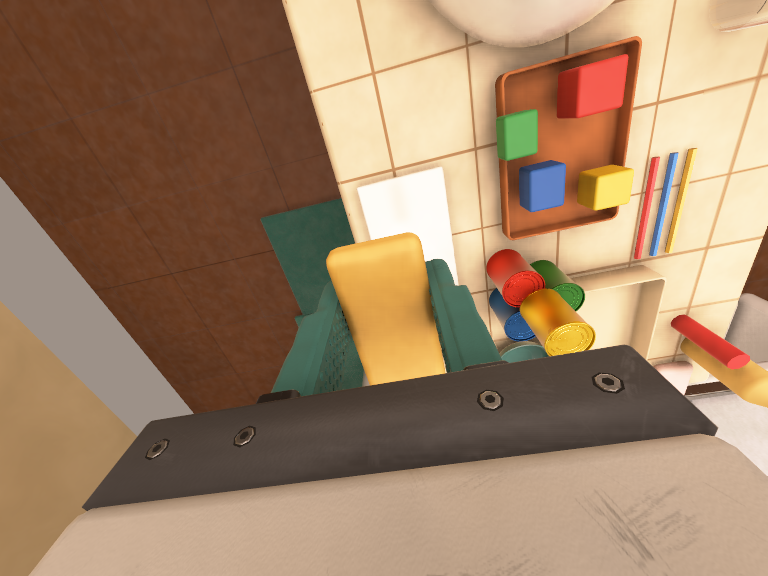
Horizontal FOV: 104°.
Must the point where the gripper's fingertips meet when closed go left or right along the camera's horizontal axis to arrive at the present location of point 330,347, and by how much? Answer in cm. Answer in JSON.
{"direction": "left", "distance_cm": 2.2}

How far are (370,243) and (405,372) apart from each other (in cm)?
6.7

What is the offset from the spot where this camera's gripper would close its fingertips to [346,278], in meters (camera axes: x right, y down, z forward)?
(-0.017, -0.003, -0.031)

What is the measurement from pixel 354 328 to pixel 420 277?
0.125 feet

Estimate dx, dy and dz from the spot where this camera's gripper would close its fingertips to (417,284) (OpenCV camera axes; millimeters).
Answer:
(12, -1, -30)

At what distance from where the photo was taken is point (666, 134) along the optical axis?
1.367 feet

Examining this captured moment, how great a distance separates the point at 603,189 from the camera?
1.252 ft

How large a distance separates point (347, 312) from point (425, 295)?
3.4 centimetres

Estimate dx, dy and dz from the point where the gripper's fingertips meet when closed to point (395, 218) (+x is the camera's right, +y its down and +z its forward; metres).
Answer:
(0.016, -0.108, 0.314)

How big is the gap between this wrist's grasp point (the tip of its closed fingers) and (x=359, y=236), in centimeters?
35.5

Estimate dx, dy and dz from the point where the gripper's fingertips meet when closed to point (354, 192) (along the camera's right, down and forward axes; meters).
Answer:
(-0.047, -0.146, 0.308)

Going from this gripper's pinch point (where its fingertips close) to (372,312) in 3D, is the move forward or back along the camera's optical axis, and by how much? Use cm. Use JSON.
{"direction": "back", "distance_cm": 2.3}

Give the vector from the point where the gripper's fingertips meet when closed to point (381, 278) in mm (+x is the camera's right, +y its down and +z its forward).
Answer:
(-3, -3, -32)

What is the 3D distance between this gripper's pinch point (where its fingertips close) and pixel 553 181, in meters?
0.342

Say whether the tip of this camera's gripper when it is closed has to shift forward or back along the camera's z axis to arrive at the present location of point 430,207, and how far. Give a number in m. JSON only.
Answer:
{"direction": "forward", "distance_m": 0.305}

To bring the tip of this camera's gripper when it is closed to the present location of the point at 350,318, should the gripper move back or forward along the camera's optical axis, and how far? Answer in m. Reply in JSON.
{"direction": "back", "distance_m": 0.021}

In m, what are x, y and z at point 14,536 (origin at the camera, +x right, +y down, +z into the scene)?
(-1.879, 1.264, 1.522)

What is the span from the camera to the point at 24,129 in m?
1.230

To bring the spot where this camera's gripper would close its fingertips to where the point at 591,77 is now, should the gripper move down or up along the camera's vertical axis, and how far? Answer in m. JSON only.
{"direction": "up", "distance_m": 0.225}

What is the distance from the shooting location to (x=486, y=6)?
0.305 metres
